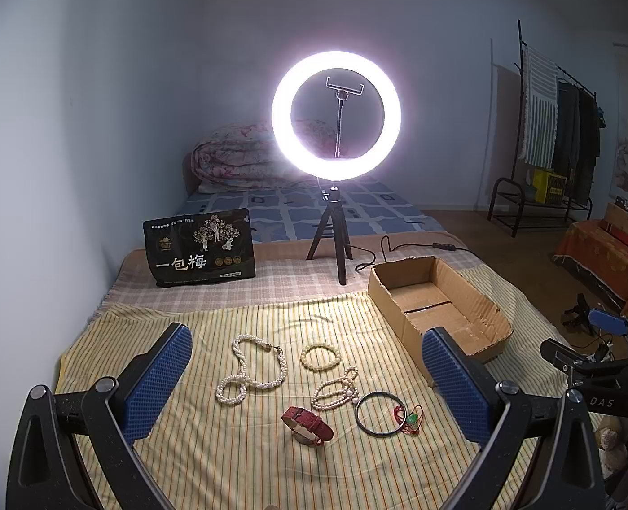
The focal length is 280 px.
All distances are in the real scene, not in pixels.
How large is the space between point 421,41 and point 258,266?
1.927m

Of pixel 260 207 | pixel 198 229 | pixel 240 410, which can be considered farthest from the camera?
pixel 260 207

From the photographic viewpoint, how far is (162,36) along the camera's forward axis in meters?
0.694

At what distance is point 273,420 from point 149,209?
2.520 ft

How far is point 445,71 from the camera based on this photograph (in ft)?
5.036

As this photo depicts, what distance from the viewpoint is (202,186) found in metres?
1.205

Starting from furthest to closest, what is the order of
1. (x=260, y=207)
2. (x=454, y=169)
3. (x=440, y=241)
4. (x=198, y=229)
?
(x=454, y=169)
(x=260, y=207)
(x=440, y=241)
(x=198, y=229)

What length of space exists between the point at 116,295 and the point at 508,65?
2.920 meters

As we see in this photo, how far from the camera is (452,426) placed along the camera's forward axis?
284mm

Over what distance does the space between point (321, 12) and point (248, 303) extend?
1.776 metres

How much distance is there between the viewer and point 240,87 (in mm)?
1402

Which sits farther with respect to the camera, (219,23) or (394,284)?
(219,23)

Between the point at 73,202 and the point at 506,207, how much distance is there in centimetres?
286.9

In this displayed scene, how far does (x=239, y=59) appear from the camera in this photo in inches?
51.64

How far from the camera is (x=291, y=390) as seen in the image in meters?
0.352

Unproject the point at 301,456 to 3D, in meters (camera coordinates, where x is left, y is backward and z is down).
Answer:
(0.012, -0.264, 0.240)

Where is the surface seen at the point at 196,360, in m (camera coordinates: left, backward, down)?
(0.182, -0.381, 0.166)

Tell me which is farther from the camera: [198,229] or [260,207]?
[260,207]

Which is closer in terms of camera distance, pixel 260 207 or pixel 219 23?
pixel 260 207

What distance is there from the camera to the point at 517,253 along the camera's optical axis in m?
1.434

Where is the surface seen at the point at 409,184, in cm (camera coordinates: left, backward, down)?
(-72.0, -194.3, -52.7)

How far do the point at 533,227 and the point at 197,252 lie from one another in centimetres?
249.1

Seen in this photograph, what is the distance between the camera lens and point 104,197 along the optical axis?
0.506 meters
